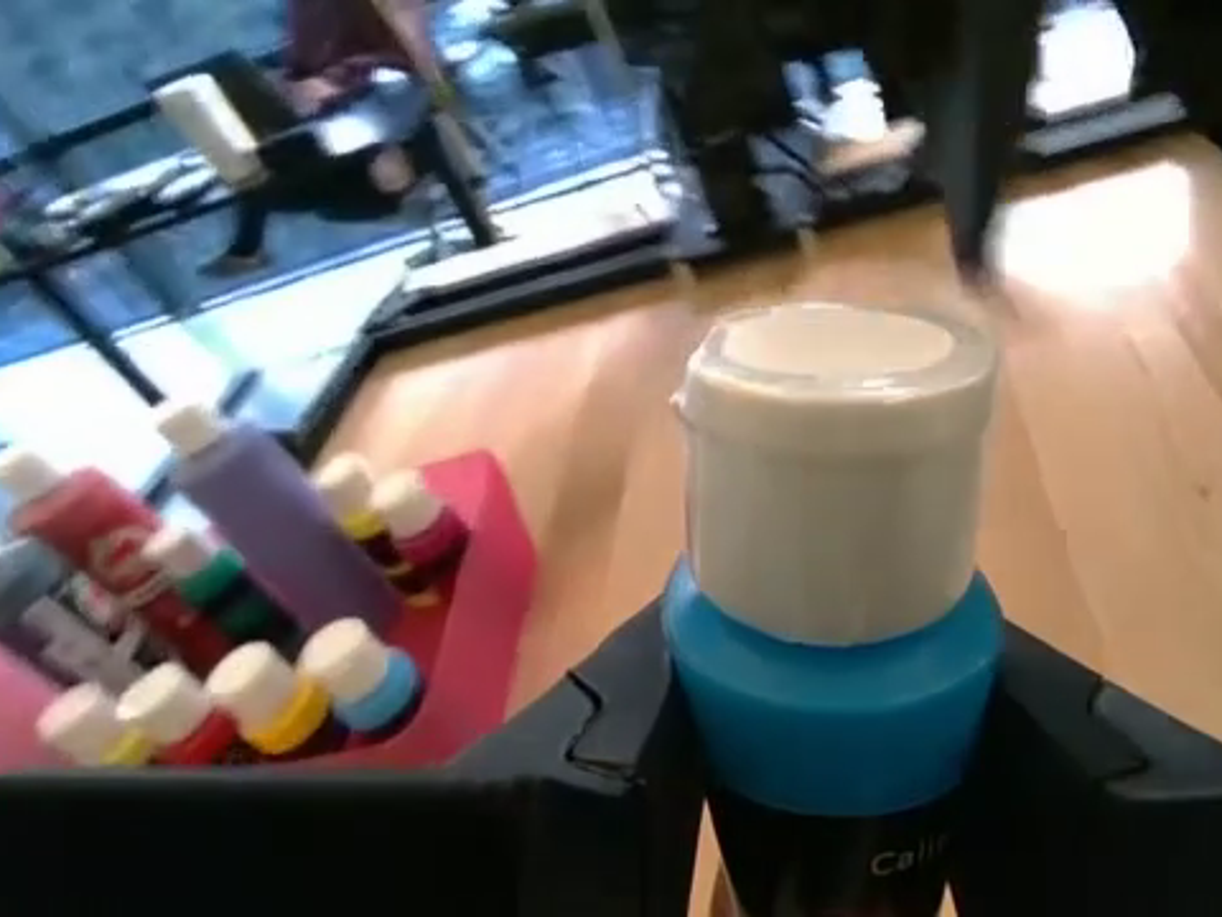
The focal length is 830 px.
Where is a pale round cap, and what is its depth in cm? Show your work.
Pixel: (344, 653)
Endpoints: (318, 631), (375, 689)
Apparent size = sqrt((375 - 318)^2 + (689 - 631)^2) = 81 px
Physical size ≈ 3.3 cm
Distance from the camera = focal length * physical size / apparent size = 830 * 3.3 / 81 = 33.8 cm
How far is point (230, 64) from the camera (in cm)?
193.1
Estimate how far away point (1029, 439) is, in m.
0.433
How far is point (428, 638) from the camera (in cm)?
46.1
